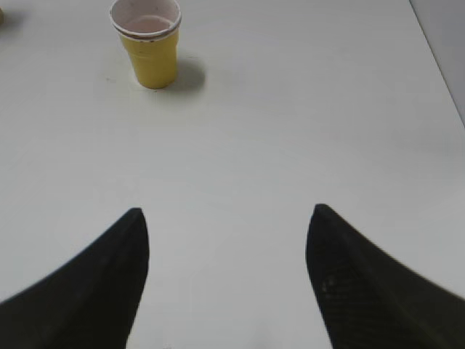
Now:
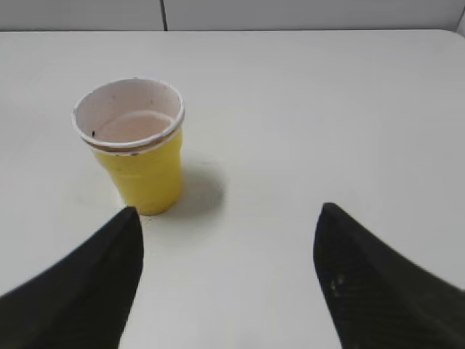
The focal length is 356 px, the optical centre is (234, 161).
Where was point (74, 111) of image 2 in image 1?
[110, 11]
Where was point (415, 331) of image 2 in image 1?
on the gripper
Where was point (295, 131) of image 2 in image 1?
[256, 38]
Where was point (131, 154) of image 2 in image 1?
[149, 41]
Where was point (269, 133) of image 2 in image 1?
[238, 38]
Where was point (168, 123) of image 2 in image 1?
[169, 25]
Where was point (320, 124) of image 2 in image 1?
[274, 34]
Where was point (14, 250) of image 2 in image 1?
[68, 105]
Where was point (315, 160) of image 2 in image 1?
[268, 59]
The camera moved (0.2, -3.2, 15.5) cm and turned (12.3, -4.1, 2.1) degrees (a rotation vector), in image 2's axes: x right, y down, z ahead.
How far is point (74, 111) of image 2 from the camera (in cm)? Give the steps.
Same point in image 1: (110, 11)
Lens distortion: small
Without the rotation = (110, 11) rotated by (-12.3, 4.1, -2.1) degrees = (141, 101)
Shift in x = 141 - 74 = 67 px
Pixels from centre = 141 - 234 = -93 px
Depth = (focal length · move right - pixels from centre · move ahead) / shift = (356 · 0.2 - (-93) · 15.5) / 67 = (71.2 - (-1441.5)) / 67 = 1512.7 / 67 = 22.6 cm
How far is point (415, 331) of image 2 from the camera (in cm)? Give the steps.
Same point in image 1: it moves with the camera, so can't triangulate
Depth ≈ 6.3 cm
